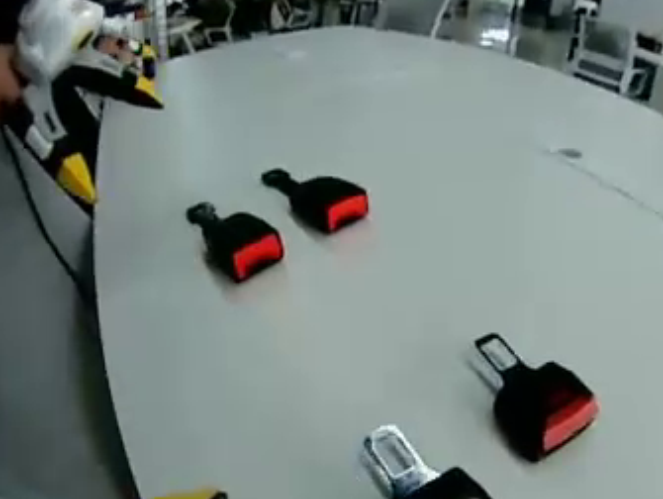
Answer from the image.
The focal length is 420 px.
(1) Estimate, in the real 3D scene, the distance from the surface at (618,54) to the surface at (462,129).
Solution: roughly 276.2 centimeters
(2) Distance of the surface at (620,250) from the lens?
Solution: roughly 33.2 centimeters
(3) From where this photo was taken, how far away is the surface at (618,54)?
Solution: roughly 226.7 centimeters
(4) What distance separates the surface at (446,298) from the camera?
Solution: roughly 29.9 centimeters
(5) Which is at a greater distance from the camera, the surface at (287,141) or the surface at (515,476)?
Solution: the surface at (287,141)
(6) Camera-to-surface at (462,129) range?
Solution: roughly 57.5 centimeters
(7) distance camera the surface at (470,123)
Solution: roughly 59.6 centimeters
